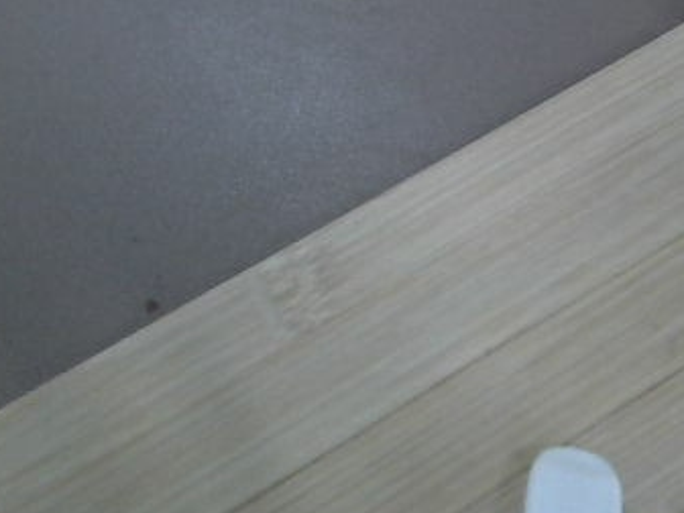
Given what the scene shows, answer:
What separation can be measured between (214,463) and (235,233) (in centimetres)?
5.5

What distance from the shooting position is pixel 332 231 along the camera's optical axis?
200 millimetres

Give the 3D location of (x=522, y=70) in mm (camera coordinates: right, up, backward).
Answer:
(44, 45, -224)

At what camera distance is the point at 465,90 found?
22.4cm

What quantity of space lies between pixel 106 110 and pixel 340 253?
7.5 centimetres

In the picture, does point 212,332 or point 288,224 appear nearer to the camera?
point 212,332

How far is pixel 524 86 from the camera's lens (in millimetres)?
223

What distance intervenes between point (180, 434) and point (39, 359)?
0.143 feet

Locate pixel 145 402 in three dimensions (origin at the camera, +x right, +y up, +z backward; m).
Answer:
(-0.038, -0.028, -0.193)

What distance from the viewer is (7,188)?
229 mm

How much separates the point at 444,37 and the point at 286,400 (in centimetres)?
9.9

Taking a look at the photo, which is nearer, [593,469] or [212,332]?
[593,469]

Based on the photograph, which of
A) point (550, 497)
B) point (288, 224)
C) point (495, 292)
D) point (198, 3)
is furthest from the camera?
point (198, 3)

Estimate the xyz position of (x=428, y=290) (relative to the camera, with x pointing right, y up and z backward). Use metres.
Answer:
(0.018, -0.007, -0.193)

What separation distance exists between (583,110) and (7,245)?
0.437ft

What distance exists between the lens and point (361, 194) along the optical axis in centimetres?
21.8

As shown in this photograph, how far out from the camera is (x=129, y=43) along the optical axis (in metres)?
0.239

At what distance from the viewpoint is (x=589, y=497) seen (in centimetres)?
16.5

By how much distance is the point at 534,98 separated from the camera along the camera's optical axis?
0.221m

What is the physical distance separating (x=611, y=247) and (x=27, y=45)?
15.2 centimetres

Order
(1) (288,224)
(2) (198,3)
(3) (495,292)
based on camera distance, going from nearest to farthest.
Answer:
(3) (495,292), (1) (288,224), (2) (198,3)

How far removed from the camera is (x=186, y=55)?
9.30 inches

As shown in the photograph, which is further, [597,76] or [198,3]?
[198,3]
